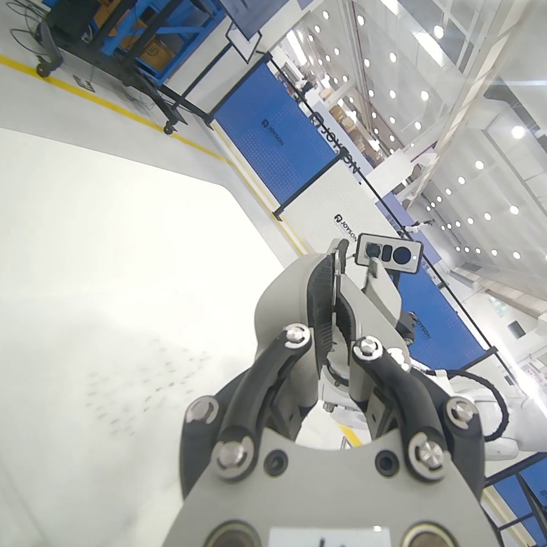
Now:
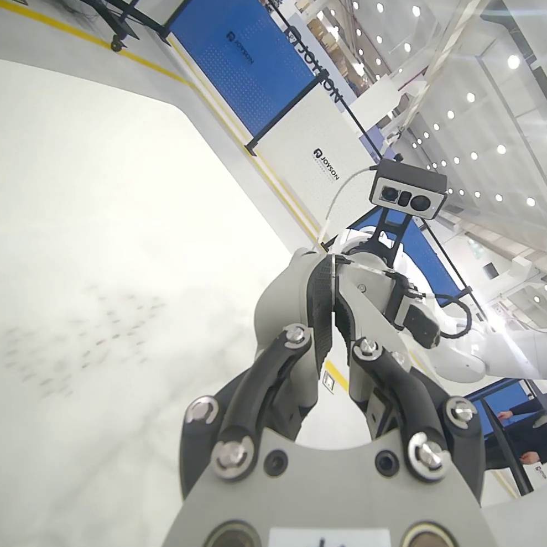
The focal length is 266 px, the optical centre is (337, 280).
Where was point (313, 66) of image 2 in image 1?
[334, 144]
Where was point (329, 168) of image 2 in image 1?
[348, 231]
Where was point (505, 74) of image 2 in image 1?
[510, 143]
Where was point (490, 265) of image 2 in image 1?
[515, 323]
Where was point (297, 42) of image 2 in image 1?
[319, 125]
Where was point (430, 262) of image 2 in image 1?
[451, 321]
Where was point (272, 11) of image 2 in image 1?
[300, 101]
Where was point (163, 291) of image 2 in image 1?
[210, 345]
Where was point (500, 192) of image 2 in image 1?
[517, 249]
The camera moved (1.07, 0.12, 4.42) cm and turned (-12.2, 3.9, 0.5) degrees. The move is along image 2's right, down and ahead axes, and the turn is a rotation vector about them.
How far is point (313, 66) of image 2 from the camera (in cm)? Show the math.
Same point in image 1: (334, 144)
Lens distortion: too large to triangulate
Depth by eye ≈ 267.5 cm
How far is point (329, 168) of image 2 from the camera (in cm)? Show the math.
Same point in image 1: (348, 231)
Lens distortion: small
Without the rotation = (348, 231) rotated by (12.2, -3.9, -0.5) degrees = (329, 169)
Parallax in y = 169 − 168 = 1 px, too small to triangulate
Depth by eye ≈ 311.2 cm
